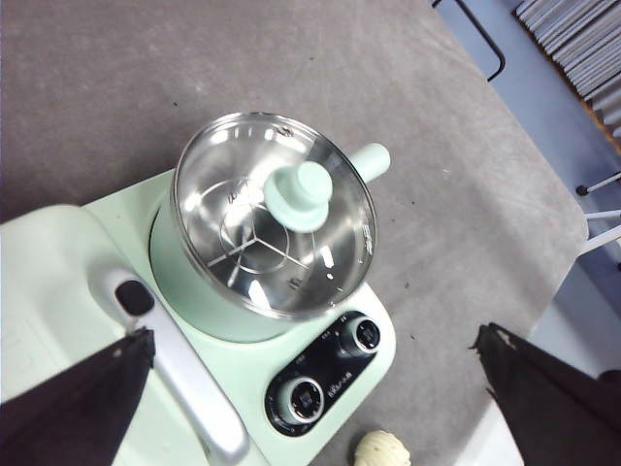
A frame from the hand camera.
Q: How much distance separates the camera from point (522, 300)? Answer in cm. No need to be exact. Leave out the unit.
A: 64
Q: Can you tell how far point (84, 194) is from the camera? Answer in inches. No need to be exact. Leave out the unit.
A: 15
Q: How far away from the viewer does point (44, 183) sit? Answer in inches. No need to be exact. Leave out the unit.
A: 15
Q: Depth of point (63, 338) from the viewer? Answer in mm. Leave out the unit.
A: 266
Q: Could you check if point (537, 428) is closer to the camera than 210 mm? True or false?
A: true
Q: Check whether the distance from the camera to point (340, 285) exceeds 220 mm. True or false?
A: true
